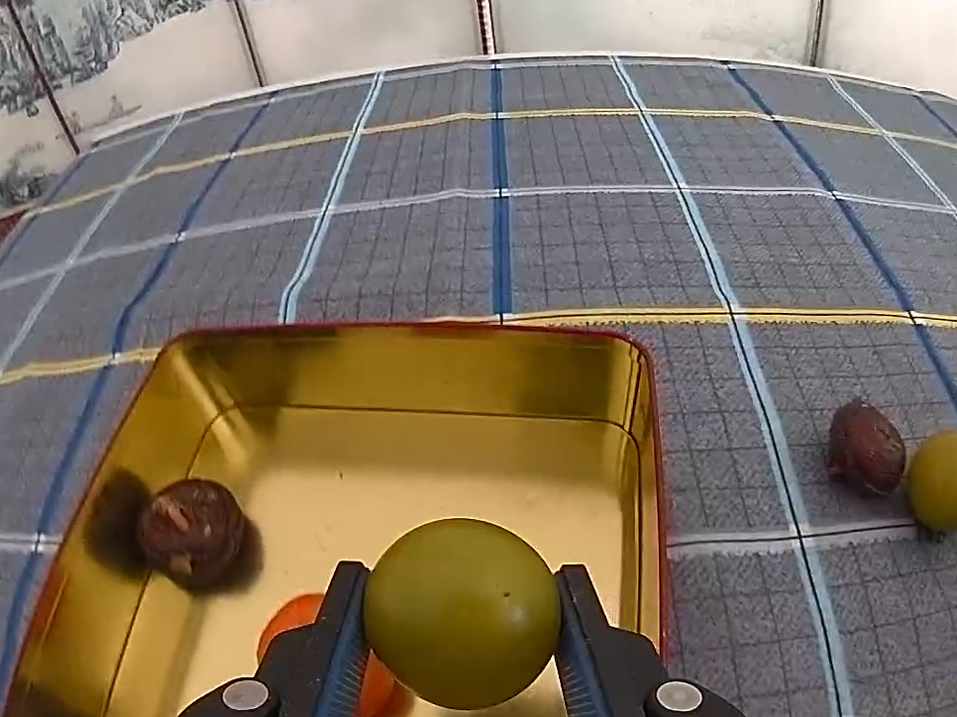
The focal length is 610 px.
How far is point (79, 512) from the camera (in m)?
0.17
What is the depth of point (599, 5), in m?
0.69
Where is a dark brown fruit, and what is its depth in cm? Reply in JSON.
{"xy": [864, 445], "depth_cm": 17.6}
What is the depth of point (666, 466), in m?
0.21
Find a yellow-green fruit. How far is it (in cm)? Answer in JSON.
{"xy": [463, 601], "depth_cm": 9.6}
